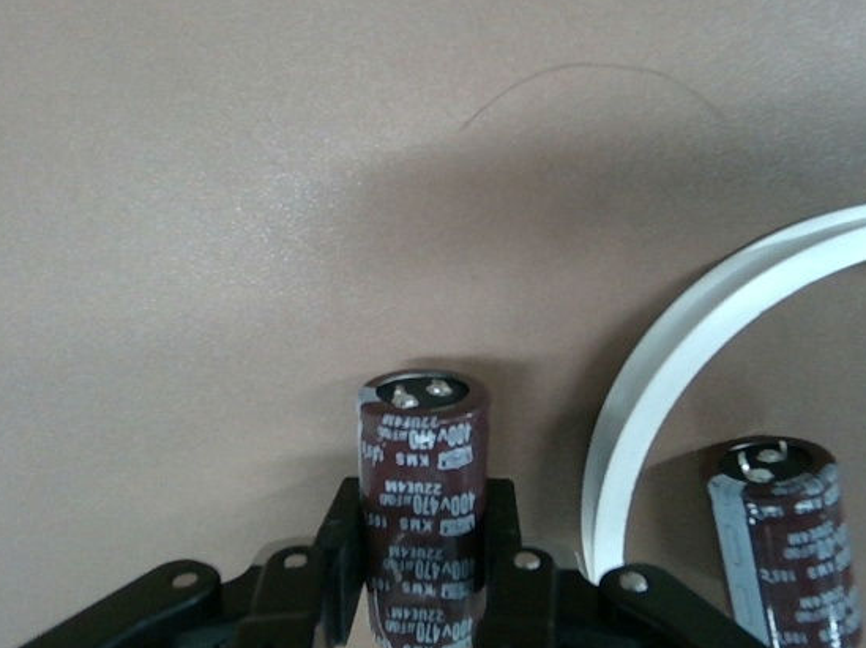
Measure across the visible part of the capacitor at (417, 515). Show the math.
Physical size ≈ 2.7 cm
Opposite edges: (363, 515), (483, 515)
Size in pixels = 483 − 363 = 120 px
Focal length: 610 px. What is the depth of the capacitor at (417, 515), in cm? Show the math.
Distance from the camera = focal length × physical size / size in pixels = 610 × 2.7 / 120 = 13.7 cm
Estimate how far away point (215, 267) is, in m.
0.161
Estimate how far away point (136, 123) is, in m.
0.156
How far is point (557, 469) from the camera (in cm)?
16.6
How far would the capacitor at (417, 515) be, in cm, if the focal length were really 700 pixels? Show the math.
Distance from the camera = focal length × physical size / size in pixels = 700 × 2.7 / 120 = 15.8 cm
